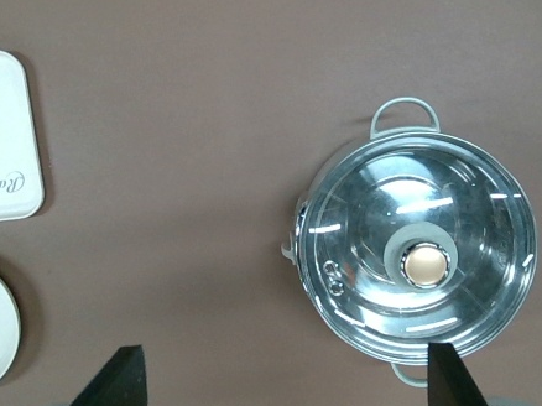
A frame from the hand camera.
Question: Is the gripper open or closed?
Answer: Open

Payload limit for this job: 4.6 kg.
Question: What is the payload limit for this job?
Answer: 4.6 kg

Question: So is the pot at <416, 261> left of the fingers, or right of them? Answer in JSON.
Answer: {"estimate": "right"}

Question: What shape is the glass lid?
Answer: Round

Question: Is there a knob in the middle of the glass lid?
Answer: Yes

